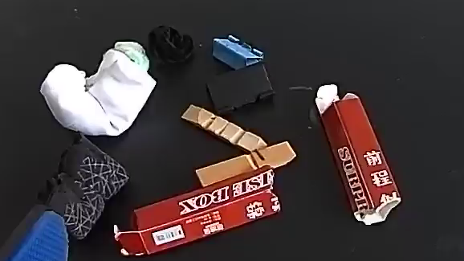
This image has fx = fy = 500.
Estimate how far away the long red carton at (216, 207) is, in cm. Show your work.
True size ~ 9.0 cm
Opposite edges: (116, 241), (272, 189)
Apparent size = sqrt((272 - 116)**2 + (241 - 189)**2) = 164 px
Depth = focal length * true size / apparent size = 500 * 9.0 / 164 = 27.4 cm
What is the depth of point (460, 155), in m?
0.29
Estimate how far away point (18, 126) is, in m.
0.32
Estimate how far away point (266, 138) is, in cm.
30.7
